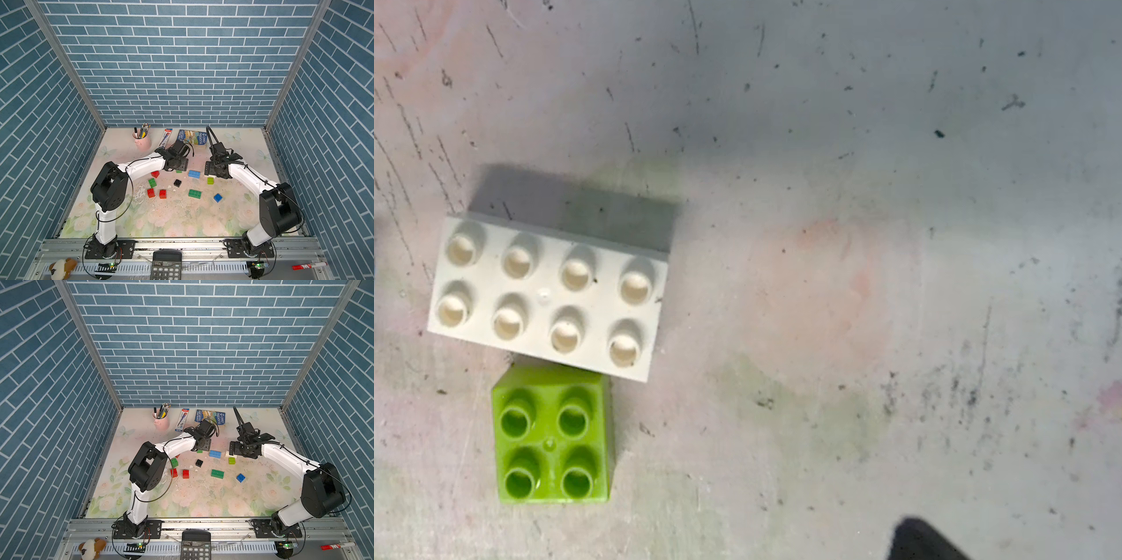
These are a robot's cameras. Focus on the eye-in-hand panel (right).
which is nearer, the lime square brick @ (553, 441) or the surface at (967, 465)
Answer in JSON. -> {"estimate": "lime square brick @ (553, 441)"}
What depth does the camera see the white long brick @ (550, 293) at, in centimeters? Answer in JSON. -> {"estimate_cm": 15.9}
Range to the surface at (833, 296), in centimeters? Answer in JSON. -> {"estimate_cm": 18.8}
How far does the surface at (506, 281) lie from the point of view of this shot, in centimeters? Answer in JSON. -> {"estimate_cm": 15.4}
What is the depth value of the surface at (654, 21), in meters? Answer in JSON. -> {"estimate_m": 0.169}
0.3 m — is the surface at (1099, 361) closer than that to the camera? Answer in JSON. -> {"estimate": true}
